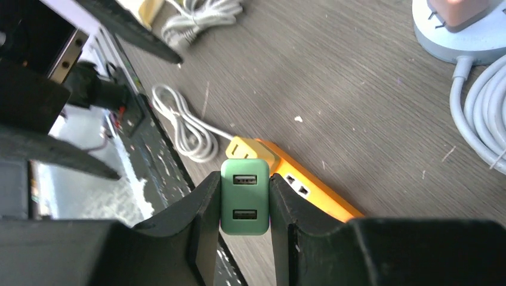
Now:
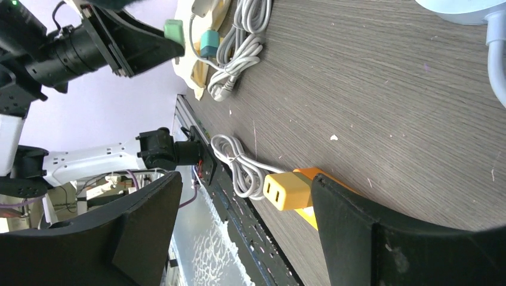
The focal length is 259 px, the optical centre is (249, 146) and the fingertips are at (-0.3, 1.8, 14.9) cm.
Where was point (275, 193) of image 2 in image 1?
[243, 155]
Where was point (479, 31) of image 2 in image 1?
[444, 67]
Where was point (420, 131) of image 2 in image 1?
[380, 131]
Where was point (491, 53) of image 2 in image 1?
[455, 85]
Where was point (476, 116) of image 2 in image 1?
[424, 129]
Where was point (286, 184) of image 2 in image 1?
[255, 149]
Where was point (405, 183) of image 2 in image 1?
[355, 170]
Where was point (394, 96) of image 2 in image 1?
[365, 97]
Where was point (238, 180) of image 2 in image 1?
[180, 138]
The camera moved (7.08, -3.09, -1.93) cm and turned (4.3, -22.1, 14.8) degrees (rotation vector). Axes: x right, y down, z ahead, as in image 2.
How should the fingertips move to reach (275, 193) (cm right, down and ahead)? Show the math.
Same point in image 1: (243, 155)
Lens distortion: small
With the camera's turn undone = (243, 155) rotated by (-4.3, 22.1, -14.8) degrees = (352, 164)
Disparity in x = 352 - 275 = 77 px
Pixels from centre = 352 - 249 = 103 px
Depth = (focal length * move right - pixels from centre * move ahead) / disparity = (259 * 7.08 - 103 * (-1.93)) / 77 = (1833.72 - (-198.79)) / 77 = 2032.51 / 77 = 26.4 cm
Right of the camera = (x - centre x) * depth / focal length = (275 - 249) * 26.4 / 259 = 2.7 cm
Down from the camera = (y - centre y) * depth / focal length = (193 - 146) * 26.4 / 259 = 4.8 cm
Offset = (right, down, depth) - fingertips = (2.7, 4.8, 26.4) - (-0.3, 1.8, 14.9) = (3.0, 3.0, 11.5) cm
Between the fingers? no
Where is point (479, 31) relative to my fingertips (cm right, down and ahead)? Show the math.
Same point in image 1: (444, 67)
Lens distortion: small
With the camera's turn undone = (444, 67) rotated by (-4.3, 22.1, -14.8) degrees = (619, -30)
Disparity in x = 619 - 479 = 140 px
Pixels from centre = 619 - 249 = 370 px
Depth = (focal length * move right - pixels from centre * move ahead) / disparity = (259 * 7.08 - 370 * (-1.93)) / 140 = (1833.72 - (-714.1)) / 140 = 2547.82 / 140 = 18.2 cm
Right of the camera ~ 16.4 cm
Down from the camera ~ -8.1 cm
Offset = (right, down, depth) - fingertips = (16.4, -8.1, 18.2) - (-0.3, 1.8, 14.9) = (16.7, -9.9, 3.3) cm
Between the fingers? no
